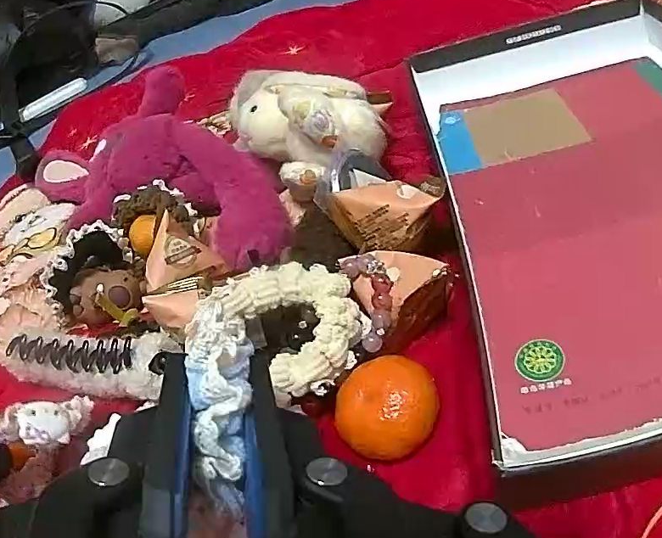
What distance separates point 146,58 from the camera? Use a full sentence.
Relative to the camera, point 146,58 sits at a depth of 0.799 m.
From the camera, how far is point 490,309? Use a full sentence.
The estimated depth of point 490,309 from the camera is 0.222 m.
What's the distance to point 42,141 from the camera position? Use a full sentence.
The distance between the lens and point 42,141 is 0.672 m.
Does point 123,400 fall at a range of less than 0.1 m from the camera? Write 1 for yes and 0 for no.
0
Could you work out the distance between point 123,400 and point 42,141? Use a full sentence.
Taking depth into account, point 123,400 and point 42,141 are 0.608 m apart.
